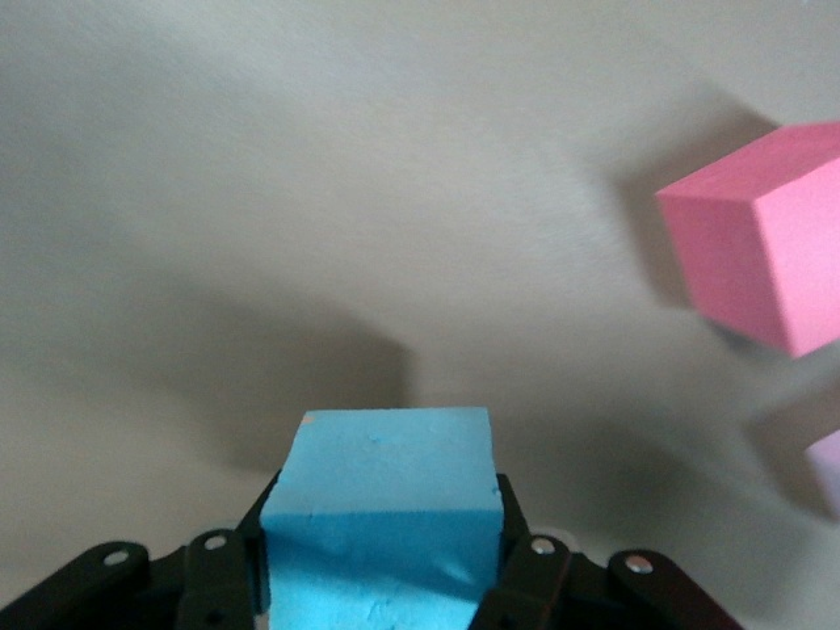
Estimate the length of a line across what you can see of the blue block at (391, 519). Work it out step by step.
Physical span ≈ 5.8 cm
Endpoints: (261, 519), (502, 519)
Span in pixels = 502 − 261 = 241 px
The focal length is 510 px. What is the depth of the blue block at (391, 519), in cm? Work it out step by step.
Depth = focal length × physical span ÷ span in pixels = 510 × 5.8 ÷ 241 = 12.3 cm
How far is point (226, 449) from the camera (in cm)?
22.5
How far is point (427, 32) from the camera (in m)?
0.187
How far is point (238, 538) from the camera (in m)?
0.116
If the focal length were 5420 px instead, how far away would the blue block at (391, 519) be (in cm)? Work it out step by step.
Depth = focal length × physical span ÷ span in pixels = 5420 × 5.8 ÷ 241 = 130.4 cm
